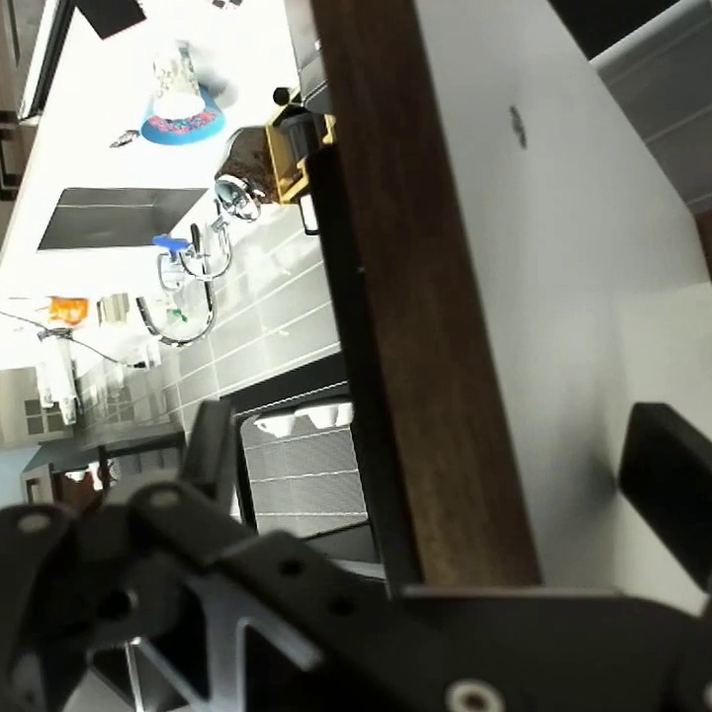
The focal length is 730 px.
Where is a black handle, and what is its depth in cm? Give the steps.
Location: (1, 132)
Endpoints: (1, 110), (8, 201)
Apparent span = sqrt((8 - 1)**2 + (201 - 110)**2) = 91 px
Real span ~ 27.3 cm
Distance = focal length * real span / apparent span = 730 * 27.3 / 91 = 219.0 cm
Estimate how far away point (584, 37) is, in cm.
84.2
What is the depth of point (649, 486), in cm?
15.0
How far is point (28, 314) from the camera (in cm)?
296.6
